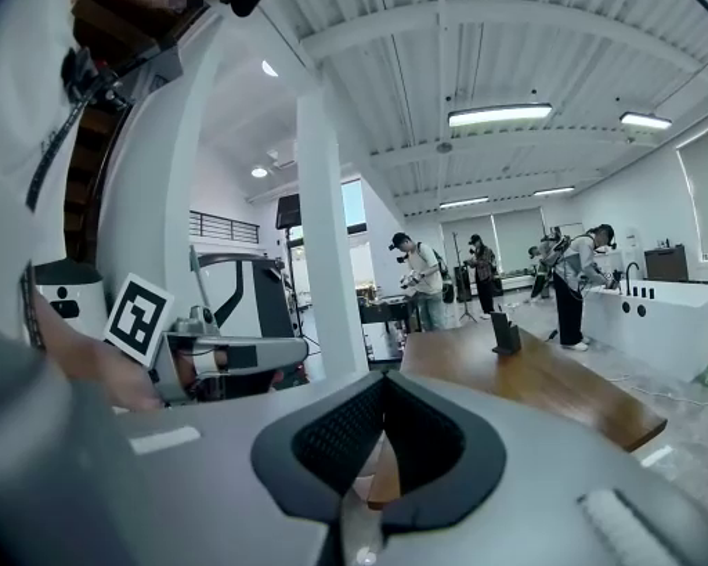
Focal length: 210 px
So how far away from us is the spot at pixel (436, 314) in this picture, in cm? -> 251.6
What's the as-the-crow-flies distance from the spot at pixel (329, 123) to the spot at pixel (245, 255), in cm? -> 114.2
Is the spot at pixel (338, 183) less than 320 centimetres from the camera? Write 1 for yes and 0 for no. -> 1
